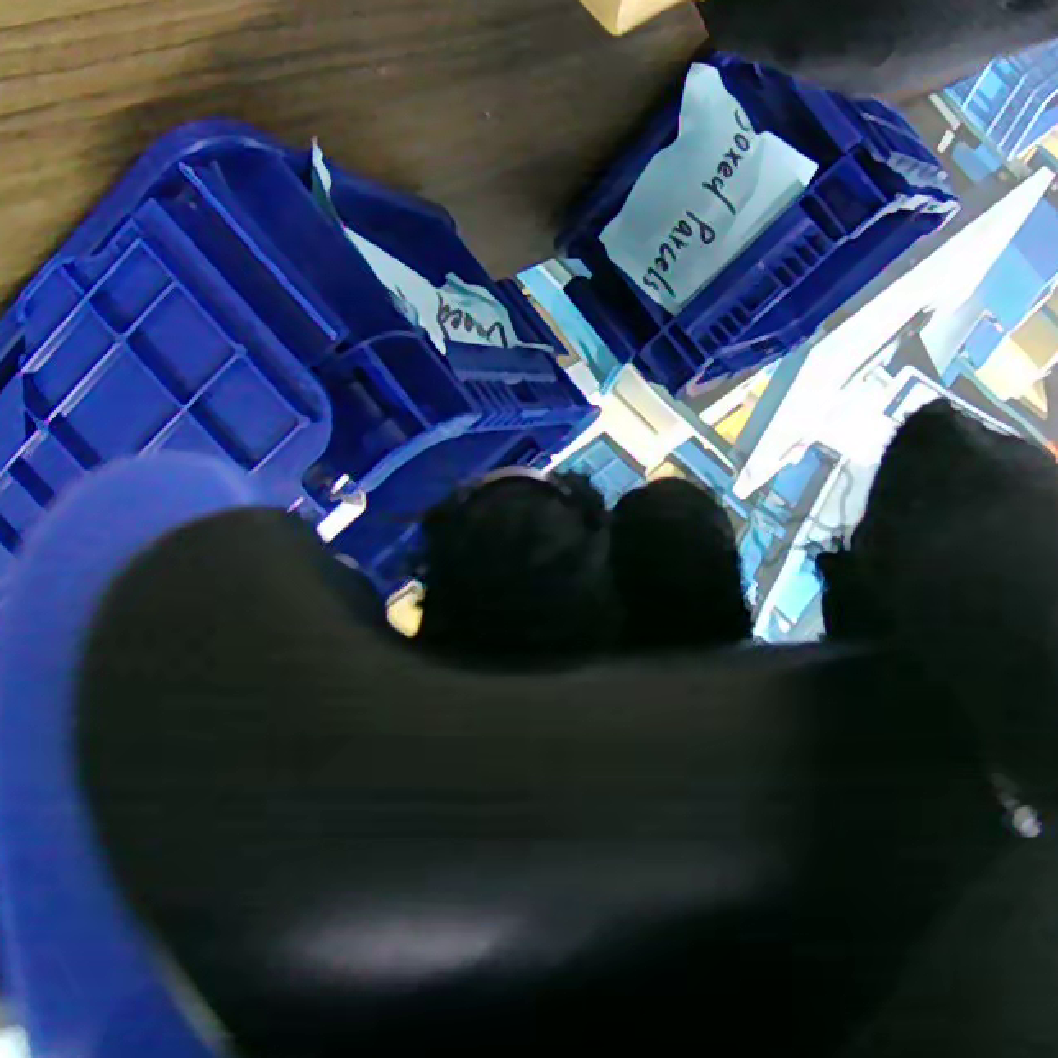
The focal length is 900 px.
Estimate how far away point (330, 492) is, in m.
0.29
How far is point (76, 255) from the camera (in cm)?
30.4
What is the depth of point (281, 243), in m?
0.31
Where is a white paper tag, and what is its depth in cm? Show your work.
Position in the image: (725, 177)
Edge pixels: (618, 265), (751, 125)
Size in the image = √((751 - 618)² + (265 - 125)²) = 193 px
Real size ≈ 12.1 cm
Depth = focal length × real size / size in the image = 900 × 12.1 / 193 = 56.4 cm
